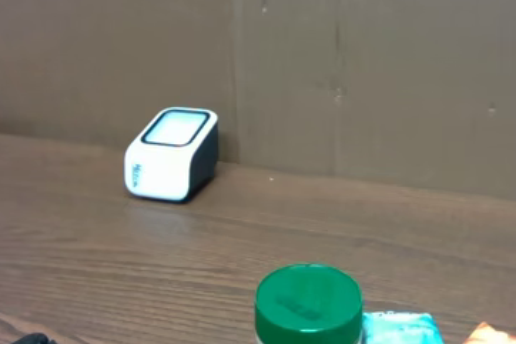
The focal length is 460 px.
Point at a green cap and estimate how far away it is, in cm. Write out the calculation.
Pixel: (310, 294)
Edges: (255, 313), (361, 313)
Apparent span = 361 − 255 = 106 px
Physical span ≈ 6.0 cm
Distance = focal length × physical span / apparent span = 460 × 6.0 / 106 = 26.0 cm
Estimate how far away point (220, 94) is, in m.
0.665
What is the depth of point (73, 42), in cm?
71.9
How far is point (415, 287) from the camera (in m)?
0.424
